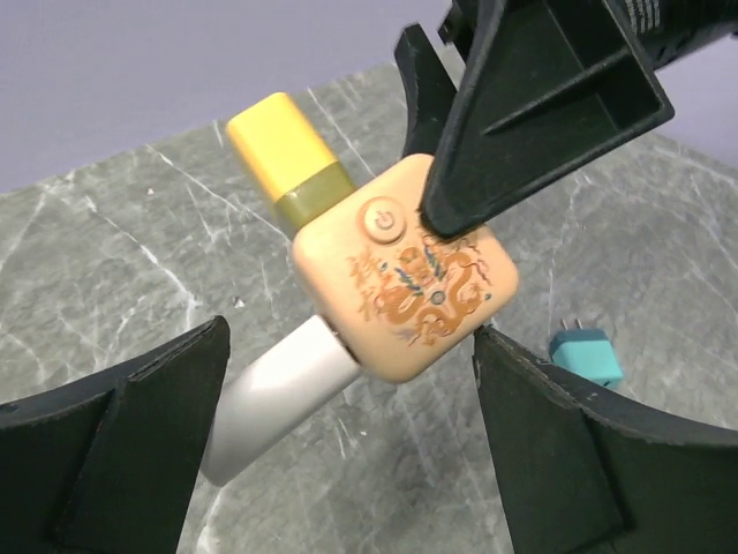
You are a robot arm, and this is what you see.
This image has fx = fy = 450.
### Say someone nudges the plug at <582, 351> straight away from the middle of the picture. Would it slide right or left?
Right

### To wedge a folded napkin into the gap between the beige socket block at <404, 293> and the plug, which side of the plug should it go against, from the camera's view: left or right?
Left

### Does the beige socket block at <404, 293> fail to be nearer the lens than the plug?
No

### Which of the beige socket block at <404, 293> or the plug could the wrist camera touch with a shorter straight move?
The beige socket block

